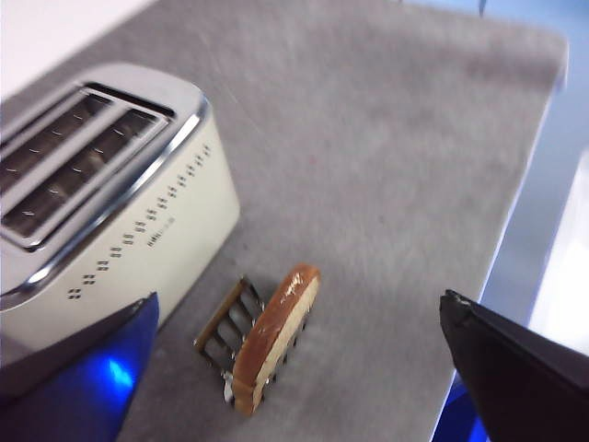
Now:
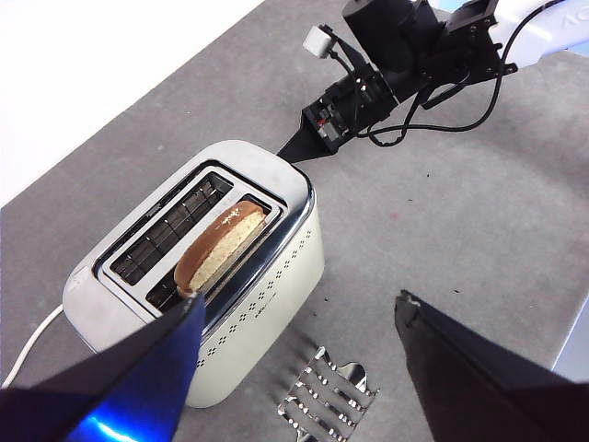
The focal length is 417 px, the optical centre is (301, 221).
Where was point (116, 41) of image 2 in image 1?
out of view
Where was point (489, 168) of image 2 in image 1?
[402, 108]
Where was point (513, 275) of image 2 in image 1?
[436, 199]
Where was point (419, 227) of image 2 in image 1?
[338, 168]
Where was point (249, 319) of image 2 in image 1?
[140, 246]
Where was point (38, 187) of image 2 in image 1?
out of view
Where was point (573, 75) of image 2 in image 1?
[472, 24]
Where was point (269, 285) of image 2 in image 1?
[160, 203]
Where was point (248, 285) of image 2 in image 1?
[129, 197]
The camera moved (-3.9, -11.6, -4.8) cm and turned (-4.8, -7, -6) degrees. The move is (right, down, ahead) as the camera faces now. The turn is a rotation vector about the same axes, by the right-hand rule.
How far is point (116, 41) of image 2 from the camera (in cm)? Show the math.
Match in image 1: out of view, so can't triangulate
Depth by eye ≈ 71.7 cm
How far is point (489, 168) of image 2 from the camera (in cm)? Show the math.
Match in image 1: (402, 108)
Lens distortion: small
Without the rotation = (402, 108) rotated by (4.8, 7, 6) degrees = (475, 79)
Parallax in y = 79 − 168 = -89 px
Pixels from centre = 79 − 221 = -142 px
Depth = (focal length × move down − pixels from centre × move ahead) / parallax = (417 × (-11.6) − (-142) × (-4.8)) / (-89) = (-4837.2 − 681.6) / (-89) = -5518.8 / (-89) = 62.0 cm
